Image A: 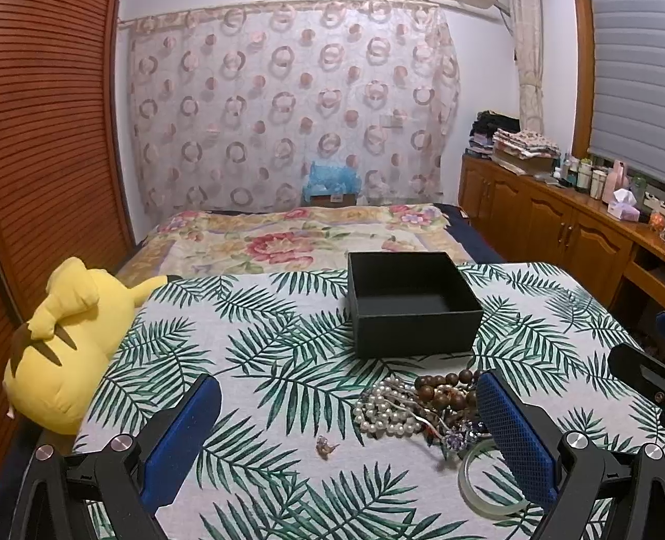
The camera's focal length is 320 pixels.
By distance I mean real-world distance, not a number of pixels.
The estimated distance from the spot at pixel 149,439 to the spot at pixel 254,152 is 2.165 metres.
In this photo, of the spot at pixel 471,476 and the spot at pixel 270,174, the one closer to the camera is the spot at pixel 471,476.
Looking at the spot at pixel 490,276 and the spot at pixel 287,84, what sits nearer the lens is the spot at pixel 490,276.
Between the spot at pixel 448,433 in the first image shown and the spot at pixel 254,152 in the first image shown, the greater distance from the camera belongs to the spot at pixel 254,152 in the first image shown.
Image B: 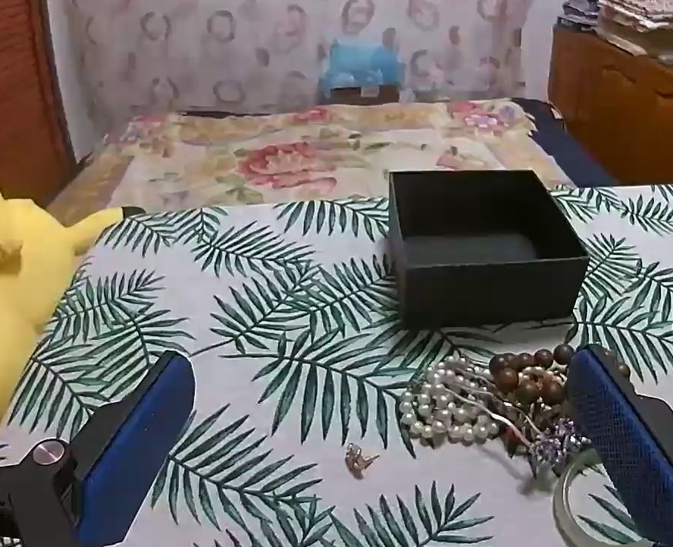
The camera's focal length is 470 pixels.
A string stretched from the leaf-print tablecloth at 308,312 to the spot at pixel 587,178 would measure 1.046 metres.
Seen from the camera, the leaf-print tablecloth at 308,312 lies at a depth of 0.342 metres.
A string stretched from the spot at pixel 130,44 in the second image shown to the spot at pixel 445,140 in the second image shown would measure 1.584 metres.
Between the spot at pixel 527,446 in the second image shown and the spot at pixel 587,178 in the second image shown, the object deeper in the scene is the spot at pixel 587,178 in the second image shown.
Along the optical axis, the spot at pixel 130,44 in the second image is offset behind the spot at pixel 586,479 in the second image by 1.650 metres.
